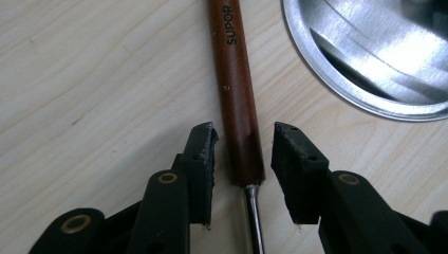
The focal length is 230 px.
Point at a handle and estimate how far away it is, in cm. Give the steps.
Pixel: (238, 95)
Endpoints: (220, 94), (251, 90)
Size in the image = √((251 − 220)² + (94 − 90)²) = 31 px
Physical size ≈ 1.6 cm
Depth = focal length × physical size ÷ size in the image = 230 × 1.6 ÷ 31 = 11.9 cm
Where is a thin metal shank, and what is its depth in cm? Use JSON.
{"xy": [255, 217], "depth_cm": 11.3}
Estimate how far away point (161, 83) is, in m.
0.13
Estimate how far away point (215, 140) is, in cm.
10.6
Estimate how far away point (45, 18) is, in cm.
12.8
